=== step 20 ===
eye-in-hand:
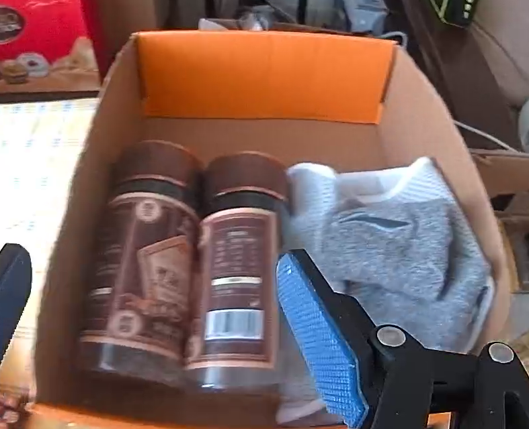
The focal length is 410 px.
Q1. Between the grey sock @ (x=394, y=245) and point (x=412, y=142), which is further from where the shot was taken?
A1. Point (x=412, y=142)

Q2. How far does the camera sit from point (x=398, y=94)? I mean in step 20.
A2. Approx. 35.0 centimeters

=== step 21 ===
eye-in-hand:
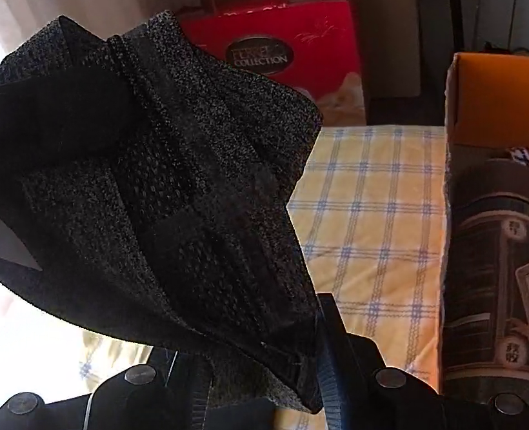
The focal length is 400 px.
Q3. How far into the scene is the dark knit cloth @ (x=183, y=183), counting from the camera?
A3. Approx. 8.1 centimeters

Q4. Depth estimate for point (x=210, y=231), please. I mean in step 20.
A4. Approx. 25.7 centimeters

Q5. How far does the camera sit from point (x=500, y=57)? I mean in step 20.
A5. Approx. 66.3 centimeters

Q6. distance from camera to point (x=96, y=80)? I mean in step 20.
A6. Approx. 62.0 centimeters

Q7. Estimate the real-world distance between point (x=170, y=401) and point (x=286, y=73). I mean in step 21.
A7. Approx. 60.0 centimeters

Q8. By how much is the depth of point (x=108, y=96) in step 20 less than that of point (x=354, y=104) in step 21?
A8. 35.0 centimeters

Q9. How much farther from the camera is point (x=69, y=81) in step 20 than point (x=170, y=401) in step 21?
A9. 53.6 centimeters

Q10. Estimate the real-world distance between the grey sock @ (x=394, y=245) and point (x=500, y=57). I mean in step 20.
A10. Approx. 64.3 centimeters

